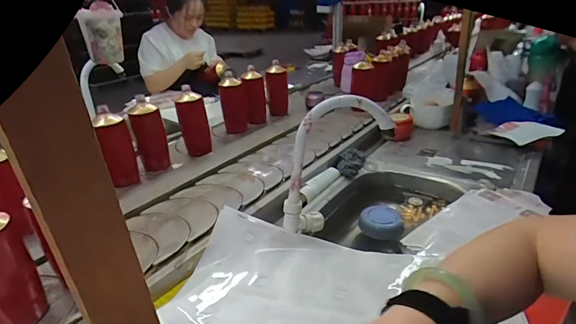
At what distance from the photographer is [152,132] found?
0.94 m

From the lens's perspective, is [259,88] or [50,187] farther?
[259,88]

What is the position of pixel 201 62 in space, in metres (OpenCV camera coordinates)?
(-0.416, -0.481, 1.653)

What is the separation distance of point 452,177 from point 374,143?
12.46 inches

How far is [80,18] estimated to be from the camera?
0.92 m

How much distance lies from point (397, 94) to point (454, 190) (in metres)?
0.81

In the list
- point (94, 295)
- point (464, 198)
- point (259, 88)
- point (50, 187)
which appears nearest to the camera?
point (50, 187)

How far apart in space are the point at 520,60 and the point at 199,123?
1941 mm

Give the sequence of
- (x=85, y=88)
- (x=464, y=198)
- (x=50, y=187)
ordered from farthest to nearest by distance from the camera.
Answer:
(x=85, y=88) → (x=464, y=198) → (x=50, y=187)

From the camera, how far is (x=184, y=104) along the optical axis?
0.95m

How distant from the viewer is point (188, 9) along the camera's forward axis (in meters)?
1.55

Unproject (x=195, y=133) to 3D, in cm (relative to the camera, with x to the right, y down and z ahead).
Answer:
(-26.8, -8.4, 99.5)

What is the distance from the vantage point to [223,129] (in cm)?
120.4

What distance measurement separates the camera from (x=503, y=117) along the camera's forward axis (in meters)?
1.41

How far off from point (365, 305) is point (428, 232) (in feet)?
0.82

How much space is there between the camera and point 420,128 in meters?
1.32

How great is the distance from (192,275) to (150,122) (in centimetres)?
48.9

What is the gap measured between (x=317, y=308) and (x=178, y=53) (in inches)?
62.43

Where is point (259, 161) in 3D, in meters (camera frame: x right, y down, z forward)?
(-0.082, -0.002, 1.002)

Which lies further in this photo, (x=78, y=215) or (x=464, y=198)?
(x=464, y=198)

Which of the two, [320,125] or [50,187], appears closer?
[50,187]

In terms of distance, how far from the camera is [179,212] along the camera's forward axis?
2.527 ft

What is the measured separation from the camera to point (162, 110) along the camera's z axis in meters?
1.47
